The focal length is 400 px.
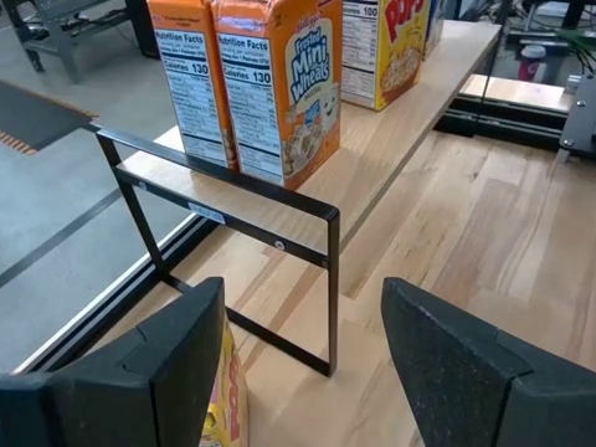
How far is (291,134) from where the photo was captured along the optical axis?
250 millimetres

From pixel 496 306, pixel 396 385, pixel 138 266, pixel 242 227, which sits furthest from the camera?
pixel 138 266

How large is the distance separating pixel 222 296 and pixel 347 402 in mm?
258

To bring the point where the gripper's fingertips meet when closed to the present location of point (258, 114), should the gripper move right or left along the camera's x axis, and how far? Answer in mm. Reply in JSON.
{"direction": "left", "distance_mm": 27}

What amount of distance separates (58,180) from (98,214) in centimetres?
45.3

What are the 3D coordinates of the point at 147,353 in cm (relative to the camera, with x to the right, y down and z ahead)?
(-2.4, 2.1, 6.3)

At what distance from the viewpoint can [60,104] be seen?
274.5 centimetres

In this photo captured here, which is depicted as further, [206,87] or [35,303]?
[35,303]

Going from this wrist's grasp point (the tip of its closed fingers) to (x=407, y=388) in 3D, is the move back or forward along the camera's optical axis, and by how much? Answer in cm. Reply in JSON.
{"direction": "back", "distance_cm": 1.8}

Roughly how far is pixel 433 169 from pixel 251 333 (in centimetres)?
31.8

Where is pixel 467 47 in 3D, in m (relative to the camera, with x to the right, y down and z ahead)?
(0.177, -0.185, 0.433)

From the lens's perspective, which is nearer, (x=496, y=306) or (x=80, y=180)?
(x=496, y=306)

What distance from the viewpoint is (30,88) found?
298.2 cm

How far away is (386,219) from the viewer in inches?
18.31

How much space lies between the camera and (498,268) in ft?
1.325

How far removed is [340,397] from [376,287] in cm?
11.6

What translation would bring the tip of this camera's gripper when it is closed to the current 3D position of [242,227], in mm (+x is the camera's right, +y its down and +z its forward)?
(-40, -17, 153)

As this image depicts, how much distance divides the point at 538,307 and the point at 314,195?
243 mm

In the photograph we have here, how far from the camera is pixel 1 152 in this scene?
2.324m

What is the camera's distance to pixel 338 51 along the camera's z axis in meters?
0.264

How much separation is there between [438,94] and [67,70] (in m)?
3.479

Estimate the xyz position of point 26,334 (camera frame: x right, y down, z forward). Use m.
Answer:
(-0.972, 0.398, 1.365)

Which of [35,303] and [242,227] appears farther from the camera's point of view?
[35,303]

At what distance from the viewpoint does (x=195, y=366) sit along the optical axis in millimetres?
76

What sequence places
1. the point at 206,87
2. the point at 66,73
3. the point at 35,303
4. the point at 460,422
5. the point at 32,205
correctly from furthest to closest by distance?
the point at 66,73 → the point at 32,205 → the point at 35,303 → the point at 206,87 → the point at 460,422

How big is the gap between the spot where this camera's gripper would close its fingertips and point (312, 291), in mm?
292

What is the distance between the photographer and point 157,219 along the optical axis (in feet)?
5.872
